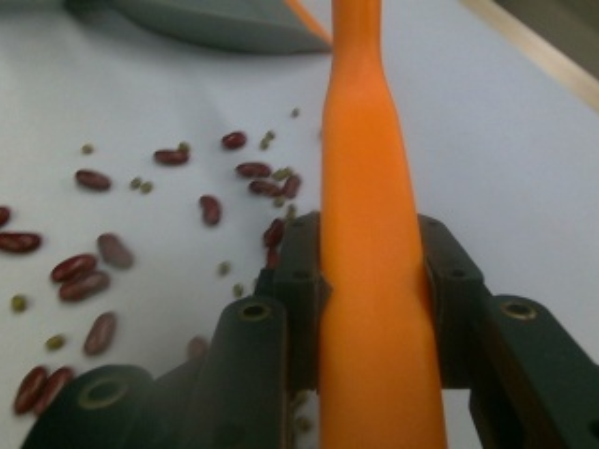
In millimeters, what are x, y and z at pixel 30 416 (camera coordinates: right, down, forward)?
(-82, 59, 129)

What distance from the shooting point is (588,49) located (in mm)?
1158

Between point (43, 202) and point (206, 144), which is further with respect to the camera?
point (206, 144)

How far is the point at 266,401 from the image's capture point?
51 mm

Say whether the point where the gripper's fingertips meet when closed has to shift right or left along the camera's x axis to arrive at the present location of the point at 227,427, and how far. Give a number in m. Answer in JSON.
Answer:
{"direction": "left", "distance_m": 0.025}

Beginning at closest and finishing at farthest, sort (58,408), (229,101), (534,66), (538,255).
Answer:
(58,408) < (538,255) < (229,101) < (534,66)

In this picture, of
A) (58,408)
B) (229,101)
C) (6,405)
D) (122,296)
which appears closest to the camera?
(58,408)

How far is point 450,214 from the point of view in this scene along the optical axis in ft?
0.68

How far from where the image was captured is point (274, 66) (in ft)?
0.86

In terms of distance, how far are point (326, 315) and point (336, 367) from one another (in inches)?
0.41

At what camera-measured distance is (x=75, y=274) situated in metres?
0.16

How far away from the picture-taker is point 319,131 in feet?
0.76

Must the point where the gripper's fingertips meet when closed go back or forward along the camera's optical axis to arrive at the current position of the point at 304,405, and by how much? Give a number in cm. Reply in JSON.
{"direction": "forward", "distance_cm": 2.4}

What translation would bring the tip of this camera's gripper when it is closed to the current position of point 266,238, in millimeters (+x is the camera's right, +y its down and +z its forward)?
(-31, 0, 69)

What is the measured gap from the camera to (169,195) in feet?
0.61

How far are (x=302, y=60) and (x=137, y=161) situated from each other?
0.13 metres

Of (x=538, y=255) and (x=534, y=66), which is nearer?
(x=538, y=255)

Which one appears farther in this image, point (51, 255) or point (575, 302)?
point (575, 302)

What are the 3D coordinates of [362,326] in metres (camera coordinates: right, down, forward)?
(0.011, 0.019, 0.073)

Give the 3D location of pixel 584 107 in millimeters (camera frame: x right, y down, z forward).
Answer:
(218, -90, 294)

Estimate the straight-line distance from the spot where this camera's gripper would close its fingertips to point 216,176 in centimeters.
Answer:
10.7

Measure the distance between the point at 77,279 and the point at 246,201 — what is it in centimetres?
7.5

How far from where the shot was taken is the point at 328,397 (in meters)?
0.07

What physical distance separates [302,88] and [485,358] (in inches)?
8.49

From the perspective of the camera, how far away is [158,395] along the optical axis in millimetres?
62

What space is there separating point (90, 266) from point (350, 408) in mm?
128

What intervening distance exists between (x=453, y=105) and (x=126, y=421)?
27.1cm
